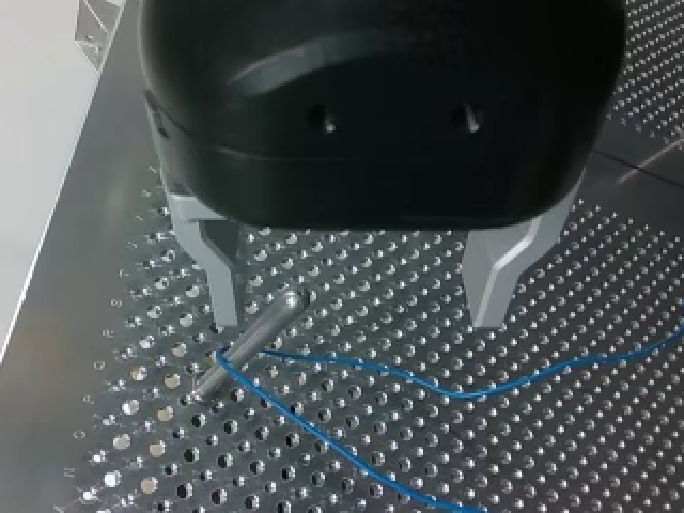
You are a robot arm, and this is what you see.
how far away is the spot at pixel <514, 484> from the camera in this shot
Answer in millimeters.

456

What distance is the spot at pixel <67, 195> from the camera at in millimeters?

401

Tell me if the spot at pixel <7, 441> is farther away than the spot at pixel <434, 246>.

no

From the camera's point of view, is the spot at pixel <400, 372> more than 300 mm away?

yes

Taking depth into account, what's the distance between the spot at pixel <67, 195> and the spot at pixel <400, 372> in millimeters?

247

